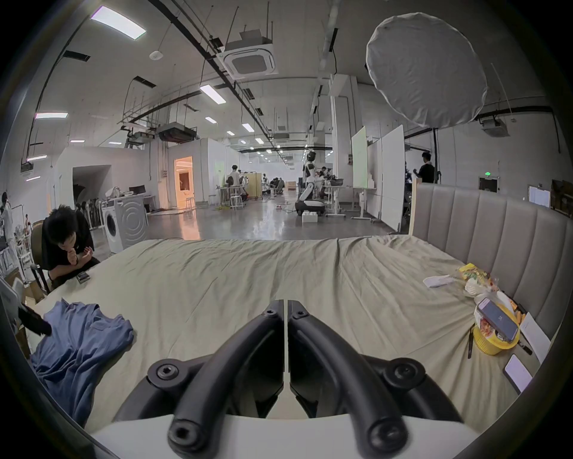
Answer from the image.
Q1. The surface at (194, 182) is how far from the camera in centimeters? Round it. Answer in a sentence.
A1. The distance between the lens and the surface at (194, 182) is 638 centimetres.

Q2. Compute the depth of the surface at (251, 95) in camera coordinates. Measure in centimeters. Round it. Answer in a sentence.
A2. From the lens, the surface at (251, 95) is about 551 centimetres away.

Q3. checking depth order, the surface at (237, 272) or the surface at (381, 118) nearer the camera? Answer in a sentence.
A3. When the surface at (237, 272) and the surface at (381, 118) are compared by distance to the camera, the closer is the surface at (237, 272).

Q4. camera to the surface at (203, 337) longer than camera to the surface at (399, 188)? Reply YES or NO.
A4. NO

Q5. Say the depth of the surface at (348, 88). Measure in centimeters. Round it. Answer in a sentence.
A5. The estimated depth of the surface at (348, 88) from the camera is 461 centimetres.

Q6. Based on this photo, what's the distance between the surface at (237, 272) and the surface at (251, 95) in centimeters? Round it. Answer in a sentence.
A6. The straight-line distance between the surface at (237, 272) and the surface at (251, 95) is 762 centimetres.

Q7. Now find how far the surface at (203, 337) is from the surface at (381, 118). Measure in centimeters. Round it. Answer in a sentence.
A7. The segment joining the surface at (381, 118) and the surface at (203, 337) has a length of 852 centimetres.

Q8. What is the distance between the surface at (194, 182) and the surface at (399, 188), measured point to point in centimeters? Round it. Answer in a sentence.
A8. The direct distance between the surface at (194, 182) and the surface at (399, 188) works out to 718 centimetres.

